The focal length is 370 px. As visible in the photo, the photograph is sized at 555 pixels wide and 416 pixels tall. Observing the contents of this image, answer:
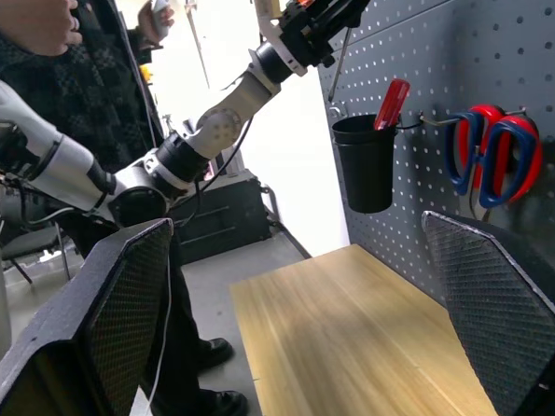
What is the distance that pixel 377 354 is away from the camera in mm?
476

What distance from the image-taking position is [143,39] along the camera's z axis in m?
0.88

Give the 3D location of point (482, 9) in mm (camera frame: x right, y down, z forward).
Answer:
(189, -183, 341)

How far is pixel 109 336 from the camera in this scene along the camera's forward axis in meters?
0.06

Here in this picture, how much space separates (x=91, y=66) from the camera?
777 millimetres

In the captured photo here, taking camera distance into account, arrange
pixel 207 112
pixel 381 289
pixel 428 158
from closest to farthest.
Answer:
pixel 207 112
pixel 428 158
pixel 381 289

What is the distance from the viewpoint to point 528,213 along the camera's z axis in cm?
36.3

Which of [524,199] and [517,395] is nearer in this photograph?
[517,395]

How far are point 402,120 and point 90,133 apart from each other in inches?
25.42

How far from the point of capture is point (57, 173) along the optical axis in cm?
38.1

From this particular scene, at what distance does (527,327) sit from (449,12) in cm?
40.3

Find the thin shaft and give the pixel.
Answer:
(344,47)

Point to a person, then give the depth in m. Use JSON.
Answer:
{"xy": [57, 75], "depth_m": 0.734}

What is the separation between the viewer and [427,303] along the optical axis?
554 mm

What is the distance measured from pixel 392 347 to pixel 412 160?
0.25 meters

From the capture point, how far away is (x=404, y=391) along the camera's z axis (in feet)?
1.35

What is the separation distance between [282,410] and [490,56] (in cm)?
43.1

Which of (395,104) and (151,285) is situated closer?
(151,285)

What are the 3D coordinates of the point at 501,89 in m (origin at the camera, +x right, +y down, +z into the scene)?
(0.211, -0.112, 0.350)
